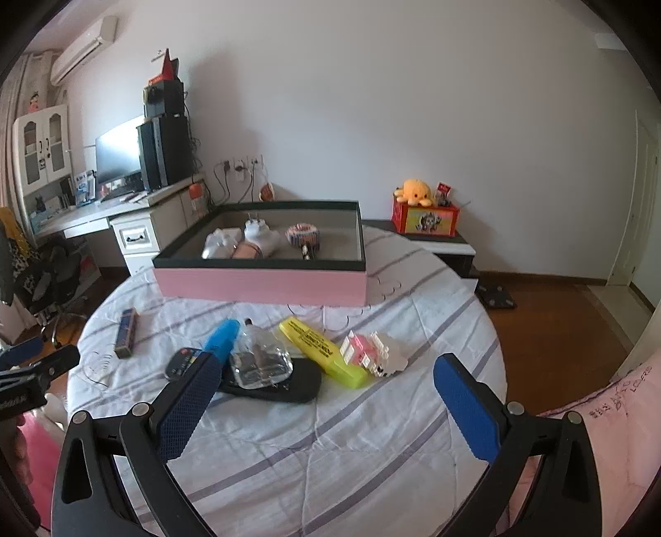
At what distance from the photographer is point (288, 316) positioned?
0.278 m

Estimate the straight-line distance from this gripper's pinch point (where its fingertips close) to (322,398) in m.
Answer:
0.084

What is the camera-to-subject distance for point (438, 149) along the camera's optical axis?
1.159 m

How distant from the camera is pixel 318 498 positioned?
120 mm

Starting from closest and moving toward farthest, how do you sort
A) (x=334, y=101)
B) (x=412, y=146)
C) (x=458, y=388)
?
(x=458, y=388) < (x=334, y=101) < (x=412, y=146)

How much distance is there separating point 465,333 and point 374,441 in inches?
6.19

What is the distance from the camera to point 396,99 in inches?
40.62

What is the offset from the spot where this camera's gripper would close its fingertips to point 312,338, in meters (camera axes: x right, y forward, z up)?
(-0.013, 0.105, -0.015)

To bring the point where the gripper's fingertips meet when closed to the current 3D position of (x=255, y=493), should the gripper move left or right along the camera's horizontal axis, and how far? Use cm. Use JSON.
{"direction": "left", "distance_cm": 4.7}

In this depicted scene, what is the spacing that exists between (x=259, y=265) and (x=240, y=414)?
15.7 cm

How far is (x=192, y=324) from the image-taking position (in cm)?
26.3

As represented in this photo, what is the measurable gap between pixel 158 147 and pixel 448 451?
4.556 ft

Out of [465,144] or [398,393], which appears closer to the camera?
[398,393]

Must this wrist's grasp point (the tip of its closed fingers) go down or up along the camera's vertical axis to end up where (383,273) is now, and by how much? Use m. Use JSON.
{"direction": "up", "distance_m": 0.049}

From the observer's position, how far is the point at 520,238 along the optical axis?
1.383m

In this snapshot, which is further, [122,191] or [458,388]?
[122,191]

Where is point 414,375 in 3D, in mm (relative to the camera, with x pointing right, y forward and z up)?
(79, 204, -81)

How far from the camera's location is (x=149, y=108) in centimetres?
80.5

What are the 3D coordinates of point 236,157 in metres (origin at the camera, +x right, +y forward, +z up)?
(-0.491, 1.238, 0.698)

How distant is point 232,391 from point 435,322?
215 mm

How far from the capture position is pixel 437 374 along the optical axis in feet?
0.328

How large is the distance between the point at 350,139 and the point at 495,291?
1.318 metres

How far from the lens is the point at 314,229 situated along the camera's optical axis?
1.359 feet

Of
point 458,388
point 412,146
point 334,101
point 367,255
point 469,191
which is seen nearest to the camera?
point 458,388

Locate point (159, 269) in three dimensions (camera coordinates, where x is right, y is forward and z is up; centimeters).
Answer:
(-21.9, 28.7, 1.7)

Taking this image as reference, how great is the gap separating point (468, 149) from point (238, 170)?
130.2cm

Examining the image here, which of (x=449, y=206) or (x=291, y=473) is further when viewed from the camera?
(x=449, y=206)
